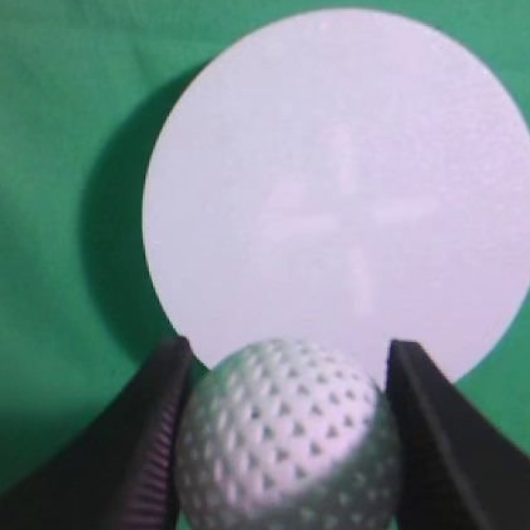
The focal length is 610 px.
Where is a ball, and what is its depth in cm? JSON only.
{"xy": [288, 449], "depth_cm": 9.2}
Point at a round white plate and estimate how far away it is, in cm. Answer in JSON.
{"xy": [345, 198], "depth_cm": 18.4}
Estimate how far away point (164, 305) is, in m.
0.181
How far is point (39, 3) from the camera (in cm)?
19.2
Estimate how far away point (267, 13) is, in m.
0.192
